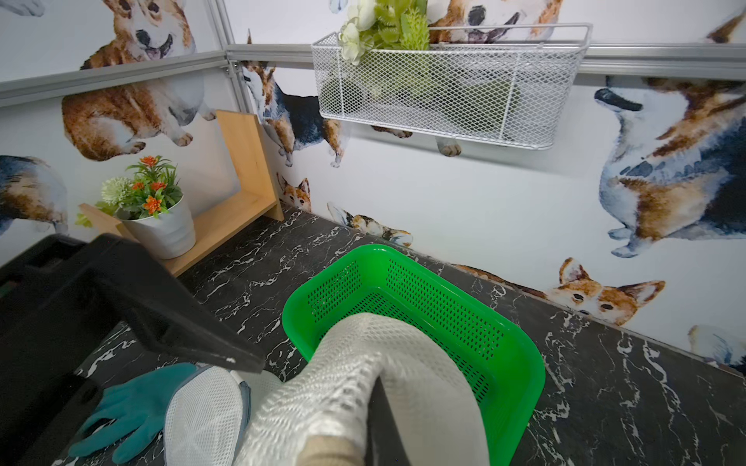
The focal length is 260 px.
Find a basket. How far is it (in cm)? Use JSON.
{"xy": [483, 93], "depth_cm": 35.3}
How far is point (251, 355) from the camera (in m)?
0.134
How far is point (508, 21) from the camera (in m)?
0.395
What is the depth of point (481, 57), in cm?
32.7
